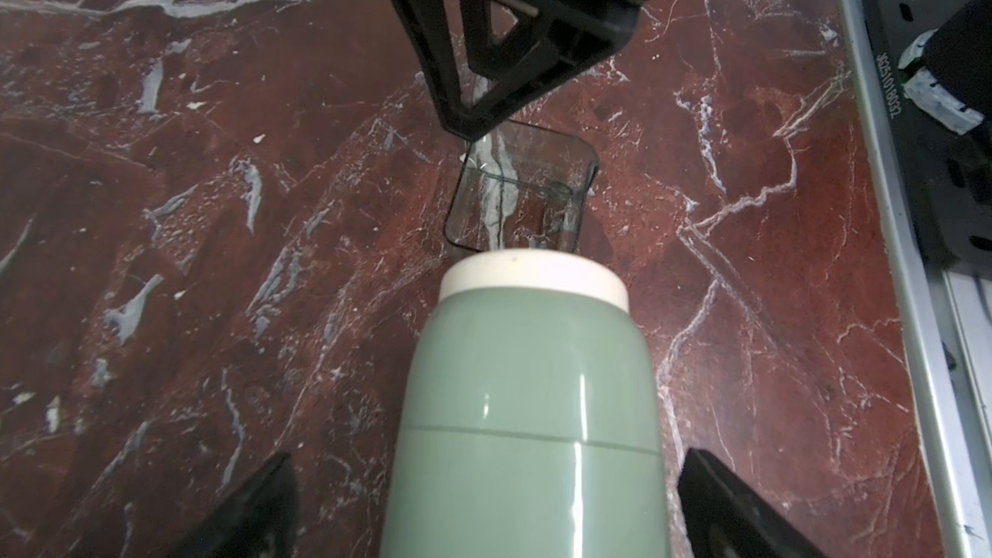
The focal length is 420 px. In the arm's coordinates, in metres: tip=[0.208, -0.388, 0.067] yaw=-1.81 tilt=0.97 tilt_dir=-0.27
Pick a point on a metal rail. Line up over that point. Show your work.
Metal rail: pixel (913, 296)
Going straight down, the gripper lands at: (490, 465)
Gap right in the picture: about 0.187 m
Gap up in the picture: about 0.061 m
Picture right, in the arm's axes = (cos(yaw), sin(yaw)) = (cos(-1.81), sin(-1.81)) = (-0.237, -0.972)
Picture up, in the arm's axes = (-sin(yaw), cos(yaw)) = (0.972, -0.237)
Move = gap right * picture right + gap up * picture up = 0.187 * (-0.237, -0.972) + 0.061 * (0.972, -0.237) = (0.015, -0.196) m
Goal = tip + move = (0.208, -0.388) + (0.015, -0.196) = (0.223, -0.584) m
Length of the move = sqrt(0.015^2 + (-0.196)^2) = 0.197 m
Lined up before moving (within 0.02 m)? 0.197 >= 0.02, so no
